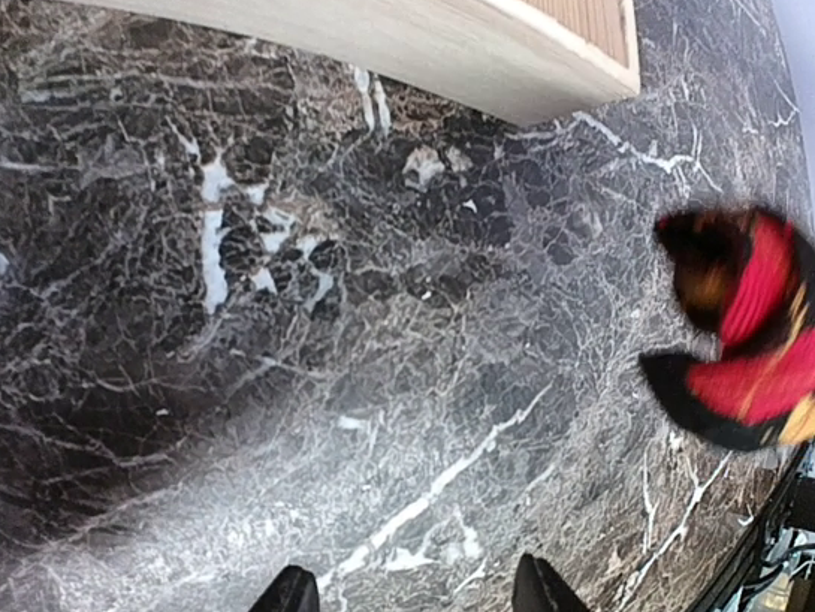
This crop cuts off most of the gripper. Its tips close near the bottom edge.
(1) Which side would I find the wooden tray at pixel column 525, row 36 on relative to my fingers, left or right?
Solution: From what I can see, right.
(2) How far does the hand need to go straight ahead to be even with the wooden tray?
Solution: 7.2 cm from the fingertips.
